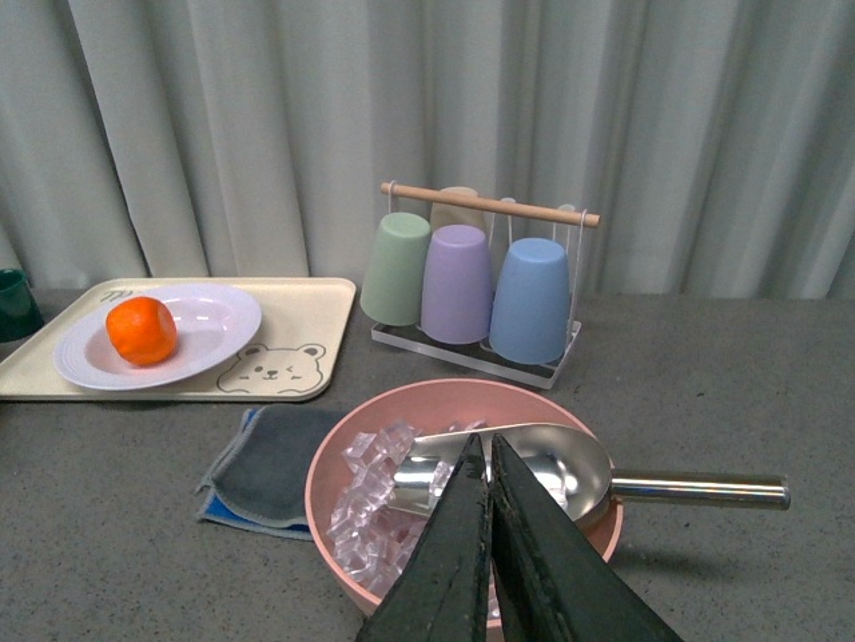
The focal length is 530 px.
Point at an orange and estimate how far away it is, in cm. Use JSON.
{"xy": [140, 324], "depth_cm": 57.9}
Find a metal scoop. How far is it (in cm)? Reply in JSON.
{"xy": [565, 458], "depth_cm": 34.7}
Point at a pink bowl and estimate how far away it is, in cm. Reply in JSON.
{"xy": [434, 404], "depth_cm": 42.7}
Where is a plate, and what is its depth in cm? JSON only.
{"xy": [218, 317], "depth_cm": 69.9}
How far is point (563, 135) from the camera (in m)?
0.678
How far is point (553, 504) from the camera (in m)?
0.080
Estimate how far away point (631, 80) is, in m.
0.650
